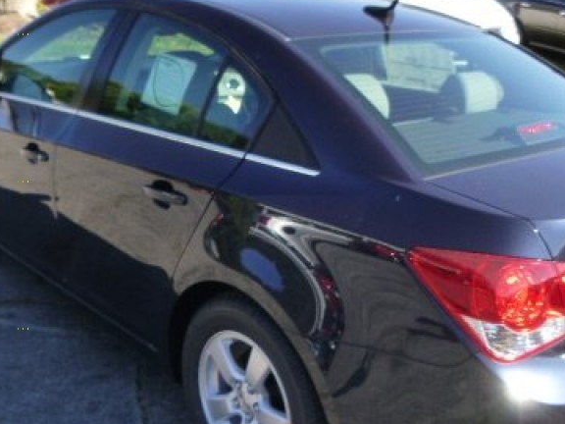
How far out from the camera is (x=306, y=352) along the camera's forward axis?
221 centimetres

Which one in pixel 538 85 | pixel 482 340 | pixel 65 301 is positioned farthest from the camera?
pixel 65 301

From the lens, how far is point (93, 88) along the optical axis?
323 centimetres

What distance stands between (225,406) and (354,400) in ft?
2.12

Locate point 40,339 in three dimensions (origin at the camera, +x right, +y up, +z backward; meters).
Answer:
(-1.09, -0.57, -3.65)

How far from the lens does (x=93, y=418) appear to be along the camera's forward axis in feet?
9.98

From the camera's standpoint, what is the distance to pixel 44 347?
357cm

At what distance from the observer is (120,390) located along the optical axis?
324 cm

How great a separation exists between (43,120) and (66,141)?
255 mm

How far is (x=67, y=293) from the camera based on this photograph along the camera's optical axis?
3.44 metres

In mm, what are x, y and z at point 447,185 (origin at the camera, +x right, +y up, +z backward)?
(444, 70, -2115)

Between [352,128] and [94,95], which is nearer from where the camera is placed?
[352,128]

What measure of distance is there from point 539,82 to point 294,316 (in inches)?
58.3

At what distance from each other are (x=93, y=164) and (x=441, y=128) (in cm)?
136

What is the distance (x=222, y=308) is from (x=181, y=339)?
1.42 ft

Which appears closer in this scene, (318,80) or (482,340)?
(482,340)

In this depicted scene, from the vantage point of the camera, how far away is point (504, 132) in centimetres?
257

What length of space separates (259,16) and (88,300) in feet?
4.44

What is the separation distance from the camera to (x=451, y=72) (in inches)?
112

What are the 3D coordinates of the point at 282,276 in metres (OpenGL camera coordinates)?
(0.00, -0.18, -2.25)

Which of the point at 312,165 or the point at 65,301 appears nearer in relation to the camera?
the point at 312,165

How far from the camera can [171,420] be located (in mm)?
3034

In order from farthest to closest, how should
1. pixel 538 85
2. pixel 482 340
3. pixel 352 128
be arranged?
pixel 538 85, pixel 352 128, pixel 482 340
